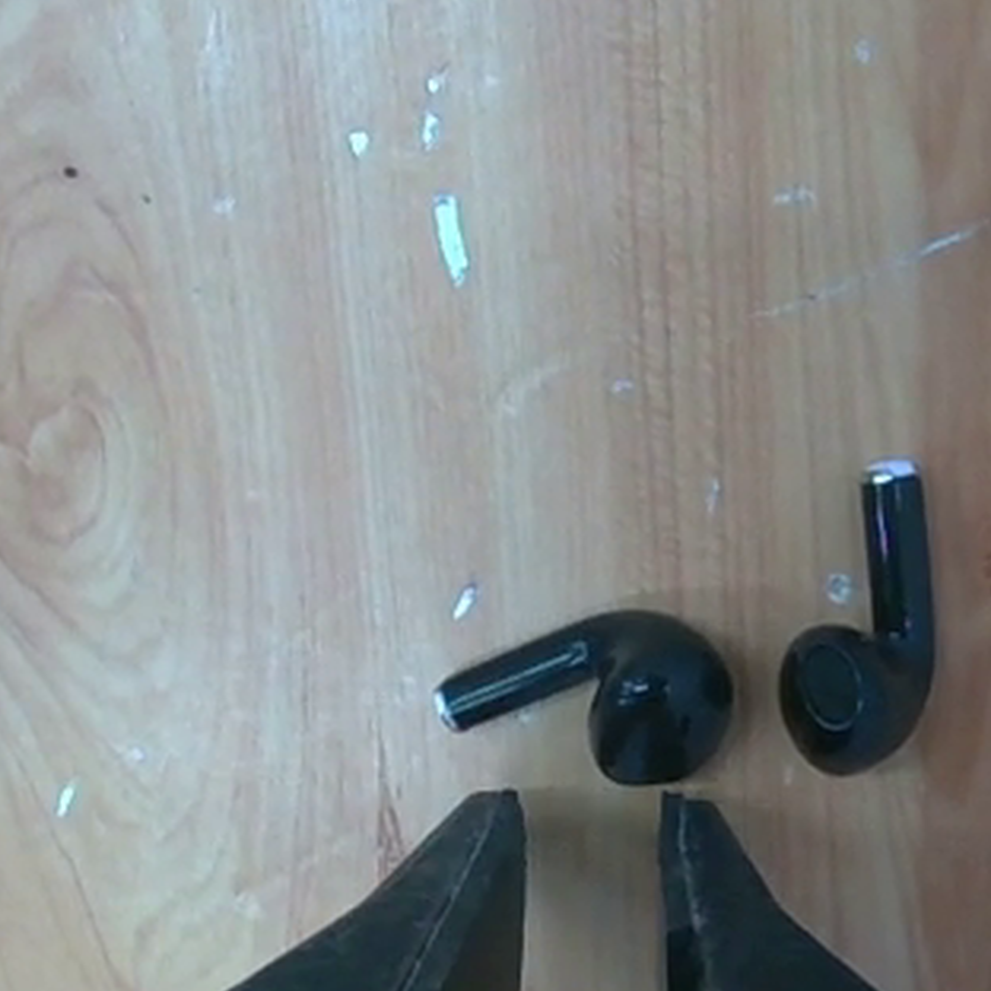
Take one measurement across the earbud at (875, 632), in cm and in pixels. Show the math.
Physical span ≈ 2.7 cm
Edges: (817, 764), (926, 520)
Apparent span = √((926 - 817)² + (764 - 520)²) = 267 px
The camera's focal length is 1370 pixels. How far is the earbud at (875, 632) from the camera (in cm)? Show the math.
Depth = focal length · physical span / apparent span = 1370 · 2.7 / 267 = 13.9 cm
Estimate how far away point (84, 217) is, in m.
0.14
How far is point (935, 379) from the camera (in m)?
0.14
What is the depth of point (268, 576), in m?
0.15
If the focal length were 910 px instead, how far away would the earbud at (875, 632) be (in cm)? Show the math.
Depth = focal length · physical span / apparent span = 910 · 2.7 / 267 = 9.2 cm
